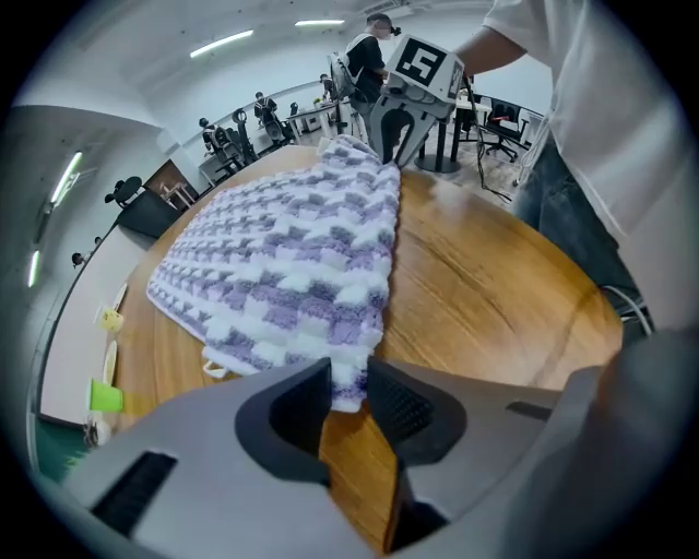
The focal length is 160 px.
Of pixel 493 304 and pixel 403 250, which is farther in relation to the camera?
pixel 403 250

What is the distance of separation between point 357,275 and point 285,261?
70 millimetres

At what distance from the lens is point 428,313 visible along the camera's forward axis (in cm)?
12.0

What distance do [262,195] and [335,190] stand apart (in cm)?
16.0

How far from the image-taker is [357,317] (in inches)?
4.96

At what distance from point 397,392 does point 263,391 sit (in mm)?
64

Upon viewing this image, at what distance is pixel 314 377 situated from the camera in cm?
8.4

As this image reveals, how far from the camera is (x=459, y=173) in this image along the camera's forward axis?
156.8cm

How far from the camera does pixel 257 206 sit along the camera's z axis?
25.1 cm

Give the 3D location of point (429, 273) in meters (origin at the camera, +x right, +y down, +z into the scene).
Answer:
(0.073, -0.004, 0.138)

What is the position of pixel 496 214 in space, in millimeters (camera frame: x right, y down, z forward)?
(192, -83, 161)

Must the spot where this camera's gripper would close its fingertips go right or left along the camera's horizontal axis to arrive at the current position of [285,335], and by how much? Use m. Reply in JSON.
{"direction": "left", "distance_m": 0.058}

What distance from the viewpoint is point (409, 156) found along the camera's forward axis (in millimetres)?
214

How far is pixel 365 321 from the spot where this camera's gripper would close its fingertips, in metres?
0.025

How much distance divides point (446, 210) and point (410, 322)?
5.99 inches

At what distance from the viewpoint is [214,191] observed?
45.0 centimetres

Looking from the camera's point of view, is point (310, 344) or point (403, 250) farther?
point (403, 250)

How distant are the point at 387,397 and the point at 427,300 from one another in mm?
80

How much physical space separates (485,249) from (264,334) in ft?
0.733

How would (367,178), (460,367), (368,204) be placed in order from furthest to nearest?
(367,178) → (368,204) → (460,367)

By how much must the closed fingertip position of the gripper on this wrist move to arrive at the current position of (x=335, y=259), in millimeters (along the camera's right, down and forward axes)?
(-19, -71, 37)

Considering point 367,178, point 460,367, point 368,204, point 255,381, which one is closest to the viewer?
point 255,381

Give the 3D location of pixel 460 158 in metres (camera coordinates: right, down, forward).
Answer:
(1.618, -1.727, 1.775)

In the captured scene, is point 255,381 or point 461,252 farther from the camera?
point 461,252

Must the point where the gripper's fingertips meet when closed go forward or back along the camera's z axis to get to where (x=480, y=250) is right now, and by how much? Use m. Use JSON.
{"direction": "forward", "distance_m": 0.030}

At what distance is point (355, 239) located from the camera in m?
0.157

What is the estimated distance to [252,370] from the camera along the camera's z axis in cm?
11.1
